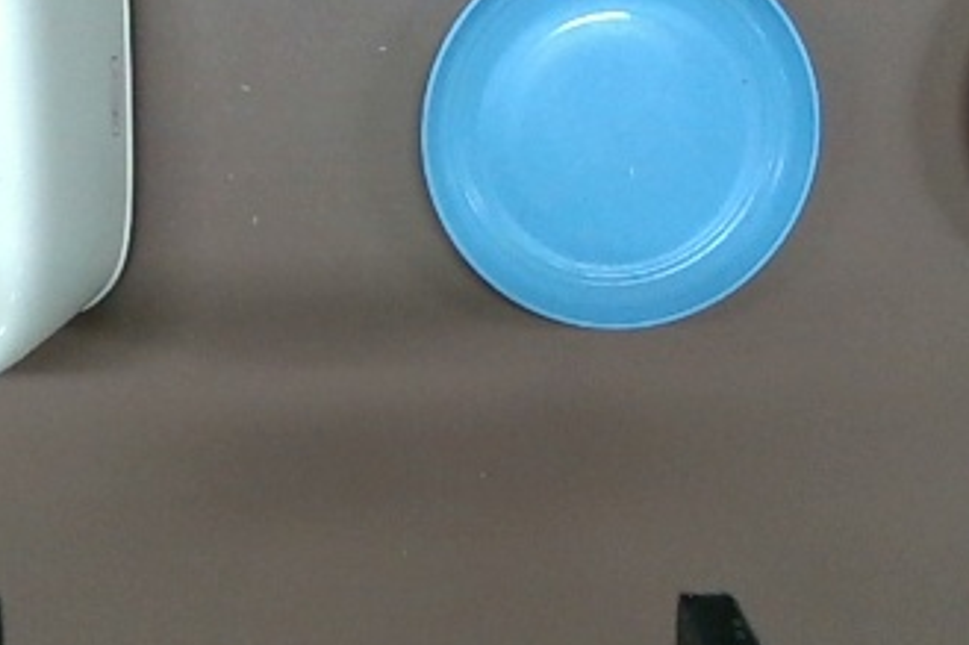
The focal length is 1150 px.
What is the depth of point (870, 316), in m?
0.61
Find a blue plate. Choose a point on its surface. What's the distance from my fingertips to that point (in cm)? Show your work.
Where the fingertips would meet: pixel (344, 617), depth ≈ 16.4 cm
Blue plate: pixel (619, 136), depth ≈ 58.7 cm
Forward = object depth - fingertip depth = 58.7 - 16.4 = 42.3 cm
Right of the fingertips ≈ 11.5 cm
Down from the fingertips ≈ -8.8 cm
Distance = sqrt(forward^2 + right^2 + down^2) = sqrt(42.3^2 + 11.5^2 + (-8.8)^2) = 44.7 cm
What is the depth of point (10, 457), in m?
0.61
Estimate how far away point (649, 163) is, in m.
0.59
